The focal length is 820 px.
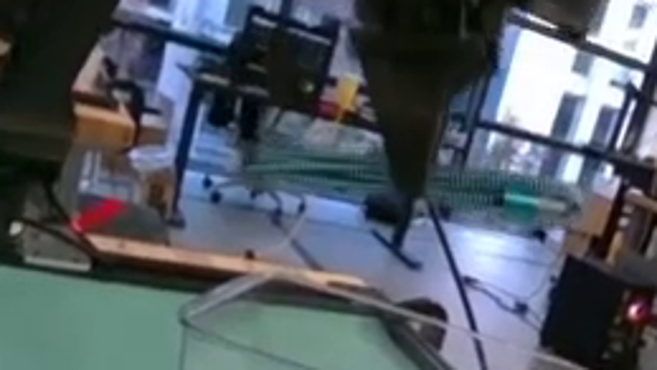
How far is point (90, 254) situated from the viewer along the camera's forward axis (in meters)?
0.754

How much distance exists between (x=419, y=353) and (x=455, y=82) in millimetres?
415

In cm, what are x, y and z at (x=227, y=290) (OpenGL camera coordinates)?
(-5.7, -6.2, -49.6)

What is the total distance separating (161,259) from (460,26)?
51.2 cm

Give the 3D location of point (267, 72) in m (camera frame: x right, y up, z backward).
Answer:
(-0.270, 0.532, -4.181)

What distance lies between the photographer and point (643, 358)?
3546 millimetres

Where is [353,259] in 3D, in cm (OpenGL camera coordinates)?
(13.4, -37.2, -414.2)

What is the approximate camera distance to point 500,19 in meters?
0.366

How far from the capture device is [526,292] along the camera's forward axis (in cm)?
424.4

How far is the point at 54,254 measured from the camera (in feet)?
2.448

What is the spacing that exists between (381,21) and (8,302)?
1.352 feet

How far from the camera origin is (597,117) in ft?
16.075

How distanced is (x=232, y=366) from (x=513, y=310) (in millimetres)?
3642

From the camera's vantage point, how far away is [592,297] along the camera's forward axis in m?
3.446

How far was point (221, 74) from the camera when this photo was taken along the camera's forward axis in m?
4.357

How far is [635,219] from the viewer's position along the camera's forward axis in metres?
3.825
